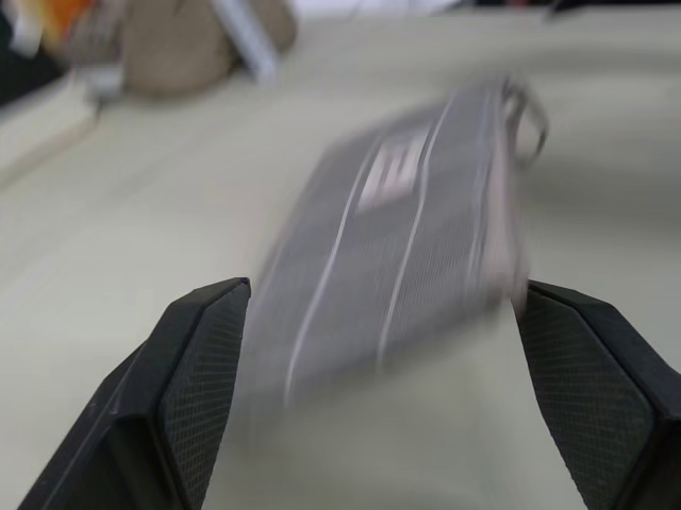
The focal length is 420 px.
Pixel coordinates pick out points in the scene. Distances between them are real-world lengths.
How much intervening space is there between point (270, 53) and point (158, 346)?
0.497 meters

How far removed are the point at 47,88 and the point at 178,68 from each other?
0.378 feet

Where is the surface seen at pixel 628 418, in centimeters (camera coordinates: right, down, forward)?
(4.3, 2.4, 6.2)

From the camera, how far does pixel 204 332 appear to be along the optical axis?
7.4cm

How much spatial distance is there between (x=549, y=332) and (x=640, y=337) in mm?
17

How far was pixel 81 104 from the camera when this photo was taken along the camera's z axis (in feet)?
1.325

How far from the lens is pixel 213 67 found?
44.1 centimetres

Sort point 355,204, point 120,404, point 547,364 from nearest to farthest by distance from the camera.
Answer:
point 120,404
point 547,364
point 355,204

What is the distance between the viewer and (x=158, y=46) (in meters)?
0.405

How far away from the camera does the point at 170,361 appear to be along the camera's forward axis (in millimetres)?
64

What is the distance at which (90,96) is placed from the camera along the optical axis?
42.2cm

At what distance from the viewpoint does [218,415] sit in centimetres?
7.9

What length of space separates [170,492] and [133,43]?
452 millimetres

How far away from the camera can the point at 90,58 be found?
1.441 ft

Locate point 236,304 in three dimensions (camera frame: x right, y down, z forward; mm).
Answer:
(-23, 11, 95)

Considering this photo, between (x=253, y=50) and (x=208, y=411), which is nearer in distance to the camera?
(x=208, y=411)

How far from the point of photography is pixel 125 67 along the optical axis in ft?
1.381

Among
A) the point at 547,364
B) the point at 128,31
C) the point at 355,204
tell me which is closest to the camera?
the point at 547,364

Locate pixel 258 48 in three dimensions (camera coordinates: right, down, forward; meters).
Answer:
(-0.090, -0.233, 0.470)

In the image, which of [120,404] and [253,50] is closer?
[120,404]

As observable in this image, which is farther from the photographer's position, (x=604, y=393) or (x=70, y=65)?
(x=70, y=65)

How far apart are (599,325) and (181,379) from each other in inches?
2.72

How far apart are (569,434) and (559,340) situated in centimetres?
1.7
